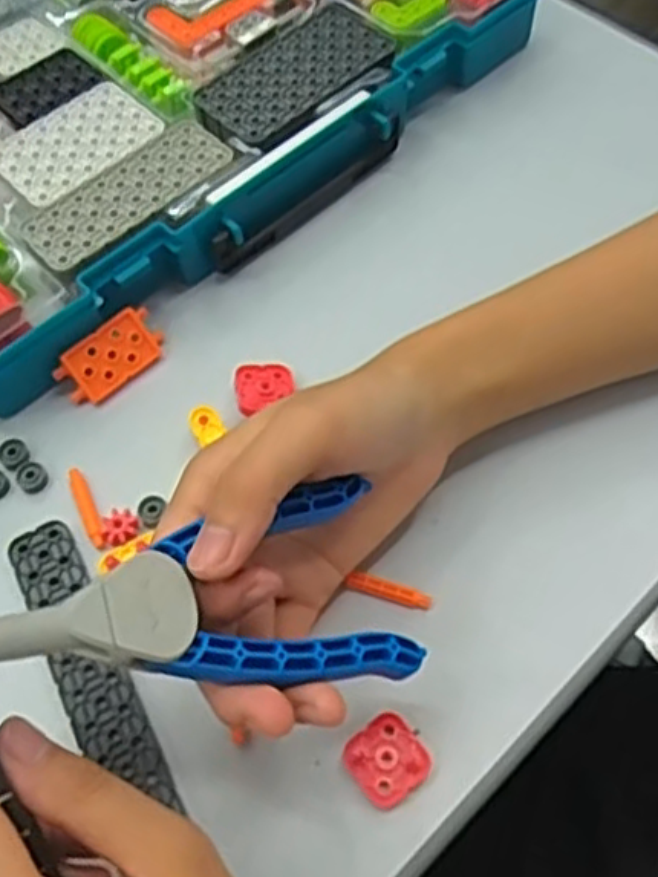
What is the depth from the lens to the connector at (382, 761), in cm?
31.9
